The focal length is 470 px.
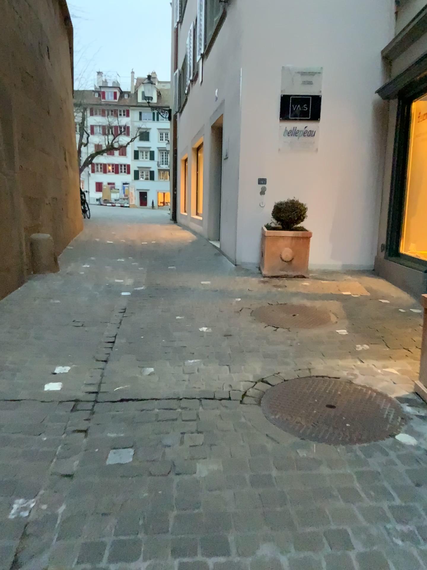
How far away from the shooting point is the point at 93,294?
4.68m

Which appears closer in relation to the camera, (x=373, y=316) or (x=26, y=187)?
(x=373, y=316)

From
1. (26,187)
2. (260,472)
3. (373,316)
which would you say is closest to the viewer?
(260,472)

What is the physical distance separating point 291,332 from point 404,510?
1992mm

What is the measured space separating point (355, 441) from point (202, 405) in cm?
80

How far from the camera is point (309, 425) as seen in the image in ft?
7.59

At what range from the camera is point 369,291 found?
188 inches

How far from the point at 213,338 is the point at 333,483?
1.74 m

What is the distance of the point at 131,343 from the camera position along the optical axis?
339cm

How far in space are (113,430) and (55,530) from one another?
2.16ft

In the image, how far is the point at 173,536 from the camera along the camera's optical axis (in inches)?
63.5

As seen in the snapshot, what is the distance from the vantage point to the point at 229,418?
7.82ft

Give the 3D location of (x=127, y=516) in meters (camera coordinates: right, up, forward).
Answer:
(-0.31, -0.86, 1.70)

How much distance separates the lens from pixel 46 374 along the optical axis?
2863 mm

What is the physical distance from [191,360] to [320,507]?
4.90ft

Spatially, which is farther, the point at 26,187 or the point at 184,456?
the point at 26,187

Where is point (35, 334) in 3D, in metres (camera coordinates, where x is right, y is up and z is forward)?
(-1.33, -0.41, 3.53)

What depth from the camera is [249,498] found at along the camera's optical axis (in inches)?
70.1

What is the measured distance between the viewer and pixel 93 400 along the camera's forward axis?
256cm

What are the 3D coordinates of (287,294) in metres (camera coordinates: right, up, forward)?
(0.75, -0.15, 4.74)

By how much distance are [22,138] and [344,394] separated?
3980 mm

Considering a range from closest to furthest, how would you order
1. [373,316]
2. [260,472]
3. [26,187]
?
[260,472] < [373,316] < [26,187]
